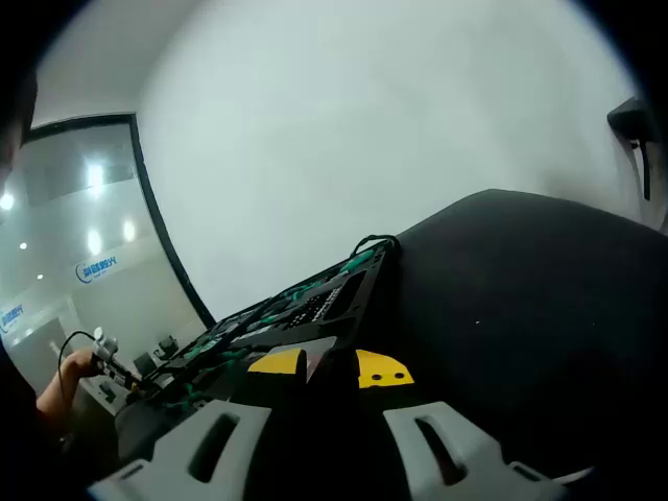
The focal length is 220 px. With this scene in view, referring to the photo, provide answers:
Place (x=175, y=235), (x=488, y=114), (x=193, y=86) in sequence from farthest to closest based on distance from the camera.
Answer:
(x=175, y=235) > (x=193, y=86) > (x=488, y=114)

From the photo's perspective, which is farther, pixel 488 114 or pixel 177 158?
pixel 177 158

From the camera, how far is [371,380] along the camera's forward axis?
78 mm

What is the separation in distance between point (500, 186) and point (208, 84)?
108.0 cm

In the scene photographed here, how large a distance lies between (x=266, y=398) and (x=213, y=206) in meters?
0.844

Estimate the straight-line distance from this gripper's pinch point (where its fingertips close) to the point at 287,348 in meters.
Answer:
0.066

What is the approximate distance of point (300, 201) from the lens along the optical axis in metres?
0.622

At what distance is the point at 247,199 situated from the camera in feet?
2.244

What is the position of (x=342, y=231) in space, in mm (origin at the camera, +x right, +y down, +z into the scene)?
(28, -54, 606)

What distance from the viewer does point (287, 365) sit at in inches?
3.47

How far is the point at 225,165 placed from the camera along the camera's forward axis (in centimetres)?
67.5

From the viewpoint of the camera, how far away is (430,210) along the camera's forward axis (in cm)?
50.7

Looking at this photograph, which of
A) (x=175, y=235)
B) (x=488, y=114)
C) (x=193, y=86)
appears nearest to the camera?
(x=488, y=114)

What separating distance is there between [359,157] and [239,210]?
44.5cm

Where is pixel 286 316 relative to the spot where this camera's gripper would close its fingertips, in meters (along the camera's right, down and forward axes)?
(-0.069, 0.027, 0.136)

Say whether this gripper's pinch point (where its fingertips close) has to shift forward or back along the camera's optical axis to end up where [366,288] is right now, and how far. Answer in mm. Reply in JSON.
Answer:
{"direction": "forward", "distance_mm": 60}

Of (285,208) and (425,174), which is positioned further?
(285,208)

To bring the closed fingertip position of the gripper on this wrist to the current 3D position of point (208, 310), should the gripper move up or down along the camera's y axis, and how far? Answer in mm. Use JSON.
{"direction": "down", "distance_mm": 252}

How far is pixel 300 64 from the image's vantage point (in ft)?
1.571

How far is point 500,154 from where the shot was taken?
391mm

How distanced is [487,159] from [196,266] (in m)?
1.178

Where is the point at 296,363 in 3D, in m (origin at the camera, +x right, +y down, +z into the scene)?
(-0.016, 0.051, 0.090)

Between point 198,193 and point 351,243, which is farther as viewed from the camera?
point 198,193

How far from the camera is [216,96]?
603mm

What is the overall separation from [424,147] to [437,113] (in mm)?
103

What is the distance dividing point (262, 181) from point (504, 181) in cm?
69.5

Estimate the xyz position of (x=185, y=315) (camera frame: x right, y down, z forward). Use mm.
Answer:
(-745, 329, 898)
